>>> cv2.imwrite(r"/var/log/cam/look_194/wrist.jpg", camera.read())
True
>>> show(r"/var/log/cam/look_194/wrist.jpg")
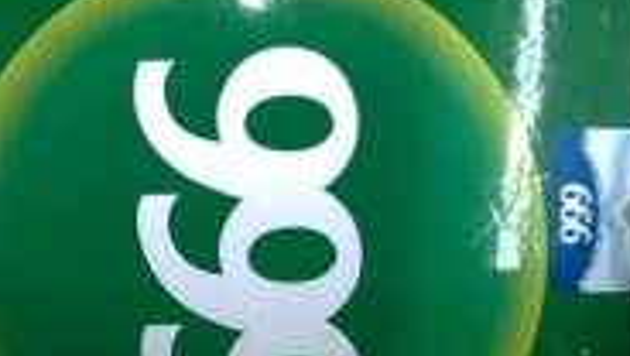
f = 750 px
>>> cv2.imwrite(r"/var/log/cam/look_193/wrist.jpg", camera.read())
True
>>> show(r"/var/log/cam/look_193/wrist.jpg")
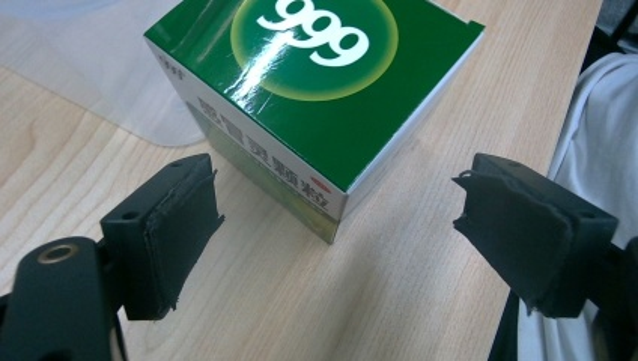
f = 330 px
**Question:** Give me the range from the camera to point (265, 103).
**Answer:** about 0.097 m

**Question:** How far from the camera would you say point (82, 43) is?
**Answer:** about 0.201 m

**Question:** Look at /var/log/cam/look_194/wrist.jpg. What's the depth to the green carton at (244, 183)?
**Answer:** about 0.072 m

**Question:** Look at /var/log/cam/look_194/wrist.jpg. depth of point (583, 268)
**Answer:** about 0.080 m

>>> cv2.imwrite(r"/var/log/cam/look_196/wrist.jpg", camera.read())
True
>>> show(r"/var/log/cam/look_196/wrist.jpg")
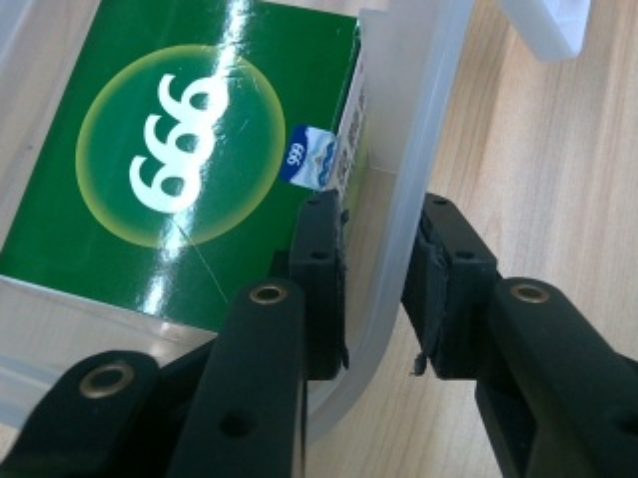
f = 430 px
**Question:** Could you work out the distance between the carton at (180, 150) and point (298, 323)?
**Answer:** about 0.063 m

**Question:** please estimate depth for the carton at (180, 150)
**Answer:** about 0.109 m

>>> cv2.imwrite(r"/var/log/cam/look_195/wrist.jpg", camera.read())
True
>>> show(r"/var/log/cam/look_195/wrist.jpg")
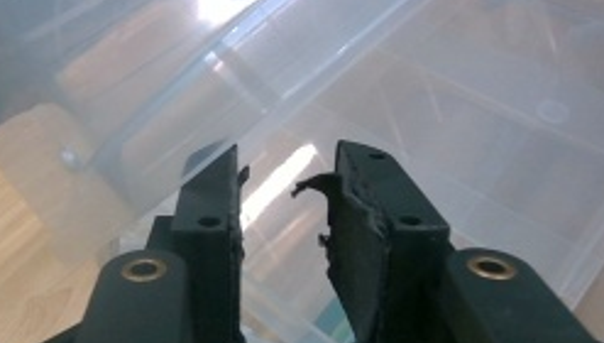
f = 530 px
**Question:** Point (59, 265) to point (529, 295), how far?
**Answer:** about 0.332 m

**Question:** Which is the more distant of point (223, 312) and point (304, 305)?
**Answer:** point (304, 305)

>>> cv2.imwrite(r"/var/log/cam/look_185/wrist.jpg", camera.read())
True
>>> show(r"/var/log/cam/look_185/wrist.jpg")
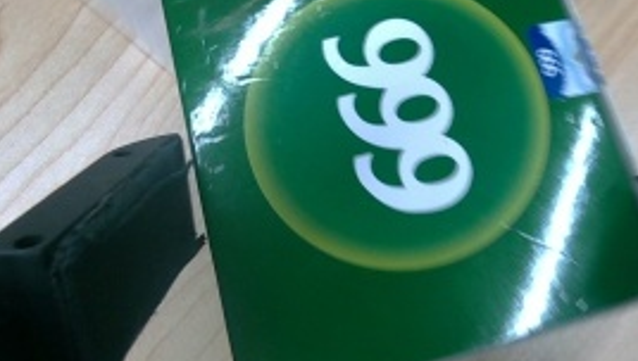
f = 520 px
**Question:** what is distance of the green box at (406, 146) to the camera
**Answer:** about 0.090 m

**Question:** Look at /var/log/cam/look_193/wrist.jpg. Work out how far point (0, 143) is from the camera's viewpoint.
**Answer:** about 0.175 m

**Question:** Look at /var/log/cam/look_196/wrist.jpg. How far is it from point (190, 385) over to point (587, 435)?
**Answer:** about 0.054 m

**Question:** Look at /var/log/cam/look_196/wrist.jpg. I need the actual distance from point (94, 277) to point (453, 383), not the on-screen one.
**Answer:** about 0.127 m

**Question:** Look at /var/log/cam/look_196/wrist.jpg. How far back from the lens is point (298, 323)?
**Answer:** about 0.067 m

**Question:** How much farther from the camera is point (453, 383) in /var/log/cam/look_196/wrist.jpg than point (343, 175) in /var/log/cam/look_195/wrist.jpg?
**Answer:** 0.051 m

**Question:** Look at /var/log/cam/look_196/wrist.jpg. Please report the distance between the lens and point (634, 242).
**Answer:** about 0.163 m

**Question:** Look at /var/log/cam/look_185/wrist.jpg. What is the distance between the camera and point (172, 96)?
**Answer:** about 0.179 m

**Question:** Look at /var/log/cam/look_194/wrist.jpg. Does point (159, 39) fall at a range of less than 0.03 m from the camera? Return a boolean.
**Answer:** false

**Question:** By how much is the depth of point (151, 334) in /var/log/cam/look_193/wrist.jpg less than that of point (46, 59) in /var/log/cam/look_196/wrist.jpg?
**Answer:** 0.078 m

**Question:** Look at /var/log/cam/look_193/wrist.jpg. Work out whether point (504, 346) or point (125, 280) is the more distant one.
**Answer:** point (504, 346)

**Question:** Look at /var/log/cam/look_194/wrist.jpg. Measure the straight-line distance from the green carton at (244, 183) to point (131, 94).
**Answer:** about 0.014 m

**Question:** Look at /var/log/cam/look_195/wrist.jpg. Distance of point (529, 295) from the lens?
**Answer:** about 0.071 m

